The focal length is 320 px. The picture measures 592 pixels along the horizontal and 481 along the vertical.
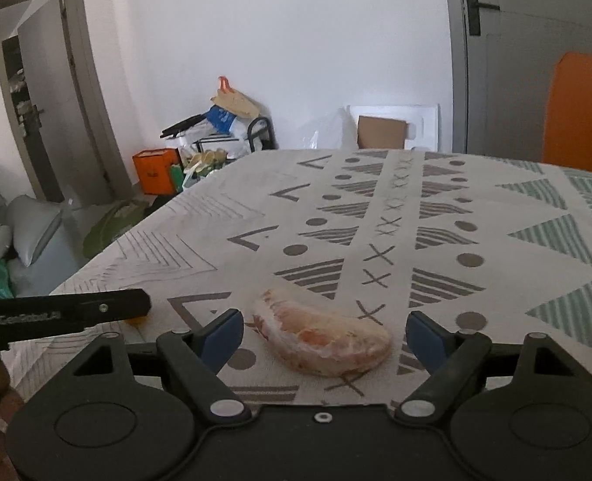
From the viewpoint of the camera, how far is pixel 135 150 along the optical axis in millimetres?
2389

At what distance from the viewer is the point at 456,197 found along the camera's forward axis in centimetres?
27.5

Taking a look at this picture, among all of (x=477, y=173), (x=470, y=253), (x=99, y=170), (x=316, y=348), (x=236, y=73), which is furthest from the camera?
(x=99, y=170)

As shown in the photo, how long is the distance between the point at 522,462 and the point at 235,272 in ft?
0.736

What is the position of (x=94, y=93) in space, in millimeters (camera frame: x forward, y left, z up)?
(1991, 1597, 1119)

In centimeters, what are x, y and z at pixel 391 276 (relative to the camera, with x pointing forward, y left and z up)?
(20.8, -6.2, -2.4)

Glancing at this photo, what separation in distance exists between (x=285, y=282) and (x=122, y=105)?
263.2cm

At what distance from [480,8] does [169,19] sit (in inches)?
71.71

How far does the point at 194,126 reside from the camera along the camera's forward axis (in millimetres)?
1797

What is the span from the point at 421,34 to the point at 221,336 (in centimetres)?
156.5

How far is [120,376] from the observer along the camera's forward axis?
64 mm

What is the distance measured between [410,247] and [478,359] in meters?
0.160

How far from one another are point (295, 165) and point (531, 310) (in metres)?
0.320

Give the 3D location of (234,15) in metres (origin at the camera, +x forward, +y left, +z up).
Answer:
(1.498, 0.378, 1.257)

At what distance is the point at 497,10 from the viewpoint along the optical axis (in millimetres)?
941

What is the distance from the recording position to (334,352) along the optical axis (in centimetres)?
15.1

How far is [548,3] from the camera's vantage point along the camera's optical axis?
78.9 centimetres

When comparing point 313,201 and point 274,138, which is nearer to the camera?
point 313,201

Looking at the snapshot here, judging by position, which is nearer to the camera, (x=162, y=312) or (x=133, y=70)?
(x=162, y=312)

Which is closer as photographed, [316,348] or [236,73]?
[316,348]

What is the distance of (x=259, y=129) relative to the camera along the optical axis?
5.651 feet

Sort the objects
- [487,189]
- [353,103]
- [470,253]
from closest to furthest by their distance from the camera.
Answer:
[470,253] → [487,189] → [353,103]

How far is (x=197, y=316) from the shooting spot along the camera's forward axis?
0.211 meters
